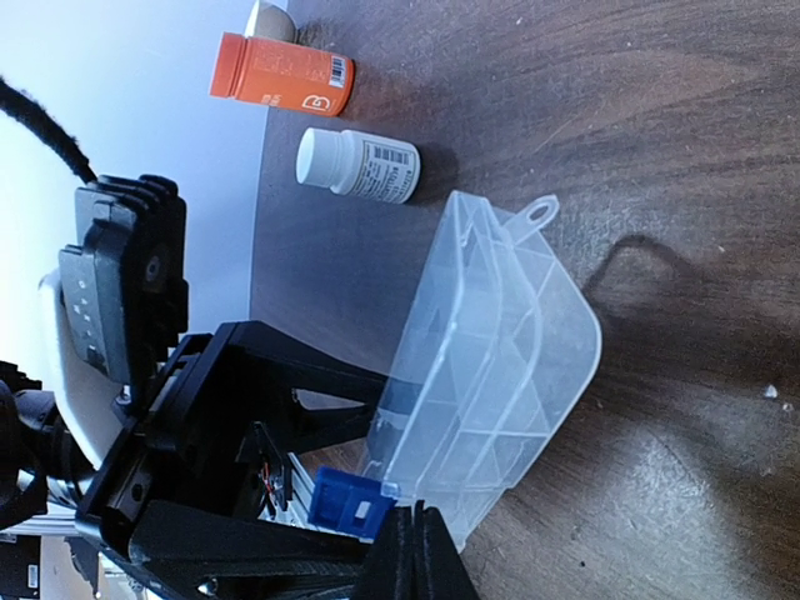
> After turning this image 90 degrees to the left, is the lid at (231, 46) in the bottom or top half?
bottom
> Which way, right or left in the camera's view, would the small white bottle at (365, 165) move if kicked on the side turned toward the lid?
right
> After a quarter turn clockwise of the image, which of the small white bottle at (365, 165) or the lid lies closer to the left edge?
the small white bottle
